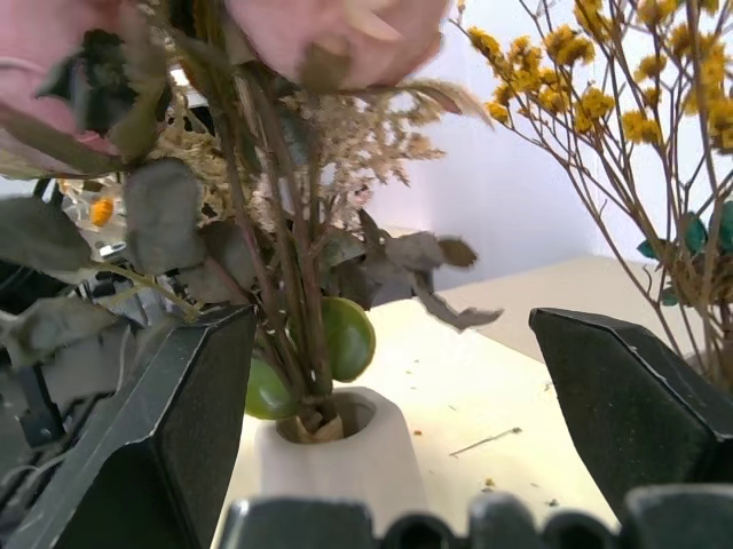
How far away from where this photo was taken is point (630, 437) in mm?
70

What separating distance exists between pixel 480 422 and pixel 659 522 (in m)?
0.340

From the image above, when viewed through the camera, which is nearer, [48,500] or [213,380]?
[48,500]

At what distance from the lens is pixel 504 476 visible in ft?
0.983

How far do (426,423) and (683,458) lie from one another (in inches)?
12.87

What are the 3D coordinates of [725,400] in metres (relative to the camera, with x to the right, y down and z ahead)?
(0.050, 0.018, 0.061)

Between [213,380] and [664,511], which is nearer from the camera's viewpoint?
[664,511]

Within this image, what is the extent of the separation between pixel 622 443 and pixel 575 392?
14 millimetres

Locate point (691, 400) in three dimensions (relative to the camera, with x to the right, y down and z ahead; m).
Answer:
(0.046, 0.018, 0.062)

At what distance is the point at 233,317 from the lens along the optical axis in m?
0.086

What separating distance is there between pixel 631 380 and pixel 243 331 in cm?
7.0

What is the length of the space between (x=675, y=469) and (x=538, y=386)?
1.224 ft

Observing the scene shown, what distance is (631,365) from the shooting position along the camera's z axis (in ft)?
0.230

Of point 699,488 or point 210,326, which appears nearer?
point 699,488

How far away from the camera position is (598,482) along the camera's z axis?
8.0cm

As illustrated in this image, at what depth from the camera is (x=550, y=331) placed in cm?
9.6

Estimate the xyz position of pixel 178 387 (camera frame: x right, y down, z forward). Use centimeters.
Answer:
(-2.6, 1.6, 6.3)

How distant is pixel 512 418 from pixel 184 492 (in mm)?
348

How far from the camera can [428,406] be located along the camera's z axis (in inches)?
15.84

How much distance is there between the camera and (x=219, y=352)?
7.6cm

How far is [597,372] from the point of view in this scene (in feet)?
0.258
